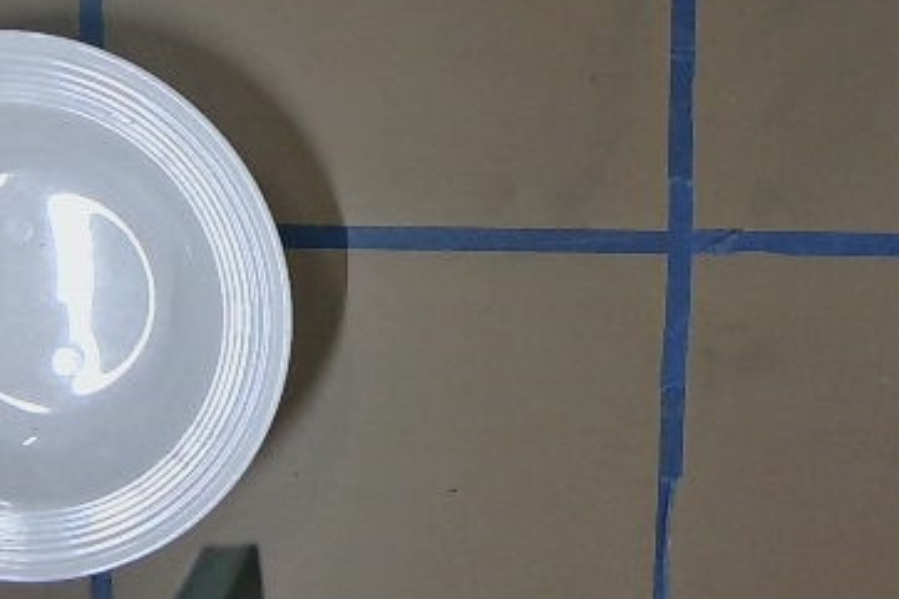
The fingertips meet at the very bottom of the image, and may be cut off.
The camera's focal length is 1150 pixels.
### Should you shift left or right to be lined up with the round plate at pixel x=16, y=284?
left

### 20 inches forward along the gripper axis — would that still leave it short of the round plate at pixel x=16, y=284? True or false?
false

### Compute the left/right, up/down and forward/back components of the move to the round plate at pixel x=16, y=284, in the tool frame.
8.9 inches left; 1.2 inches down; 12.7 inches forward

